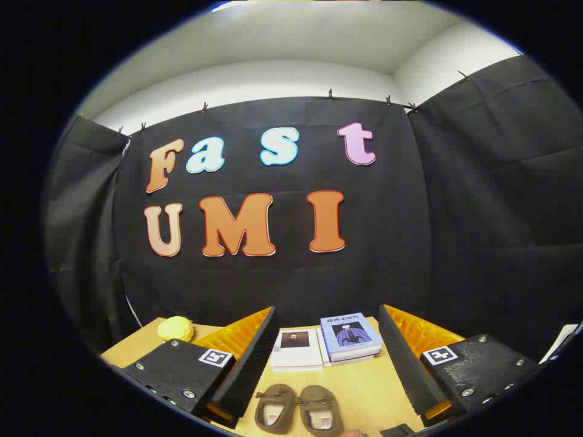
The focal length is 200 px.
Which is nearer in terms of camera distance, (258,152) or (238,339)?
(238,339)

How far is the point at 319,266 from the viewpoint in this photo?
86.4 centimetres

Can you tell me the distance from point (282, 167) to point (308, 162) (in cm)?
12.6

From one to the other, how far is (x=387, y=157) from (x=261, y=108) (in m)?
0.766

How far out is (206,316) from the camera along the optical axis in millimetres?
846

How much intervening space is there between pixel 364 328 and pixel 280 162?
0.850 metres

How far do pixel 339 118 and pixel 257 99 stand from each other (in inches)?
21.01

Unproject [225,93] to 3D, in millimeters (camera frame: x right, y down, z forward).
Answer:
(-496, -949, 1029)

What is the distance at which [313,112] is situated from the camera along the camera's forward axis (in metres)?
0.947

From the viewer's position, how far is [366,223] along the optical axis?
87.6 centimetres

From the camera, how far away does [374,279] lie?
0.847 meters

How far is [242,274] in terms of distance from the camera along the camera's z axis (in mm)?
864

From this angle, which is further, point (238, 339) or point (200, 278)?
point (200, 278)

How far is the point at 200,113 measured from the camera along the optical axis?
3.182 feet

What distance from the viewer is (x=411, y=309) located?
79.5 centimetres

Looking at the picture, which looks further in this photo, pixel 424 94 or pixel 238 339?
pixel 424 94

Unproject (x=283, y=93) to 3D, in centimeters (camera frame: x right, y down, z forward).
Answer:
(-10.0, -90.9, 102.9)

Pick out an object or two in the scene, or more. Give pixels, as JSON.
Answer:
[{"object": "shoes", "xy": [319, 411]}]
